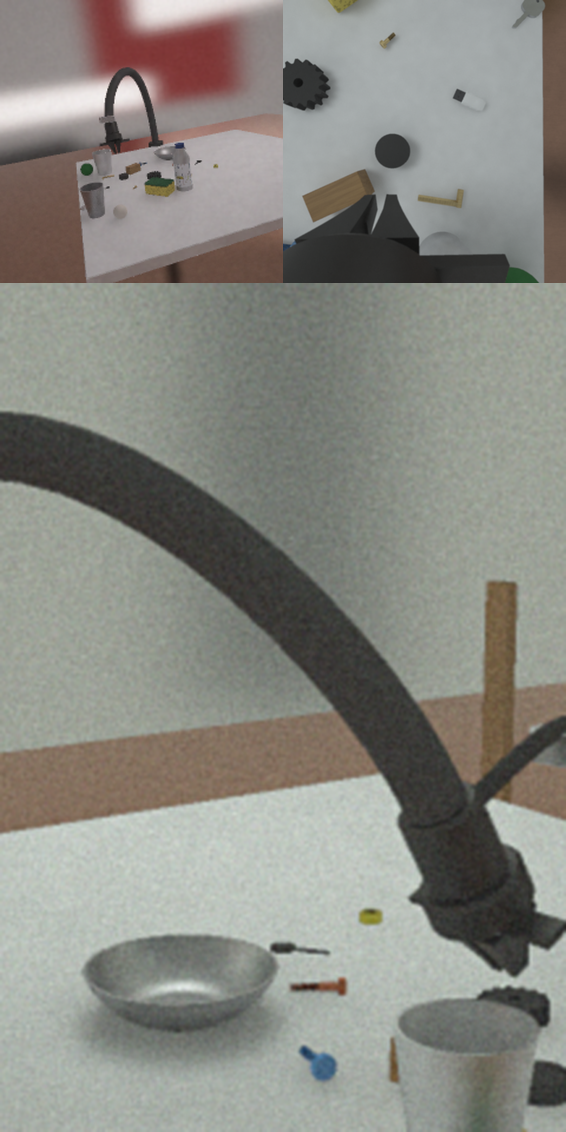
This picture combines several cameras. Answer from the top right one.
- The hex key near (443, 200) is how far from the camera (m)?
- Close to 0.225 meters.
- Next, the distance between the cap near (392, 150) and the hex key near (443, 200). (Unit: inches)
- Estimated: 3.3 inches.
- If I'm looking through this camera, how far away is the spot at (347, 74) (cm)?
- The depth is 23.7 centimeters.
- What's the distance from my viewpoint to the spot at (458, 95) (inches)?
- The camera is 9.2 inches from the spot at (458, 95).
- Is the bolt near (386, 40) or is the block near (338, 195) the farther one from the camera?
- The bolt is the more distant one.
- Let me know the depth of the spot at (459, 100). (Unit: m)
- I'd estimate 0.235 meters.
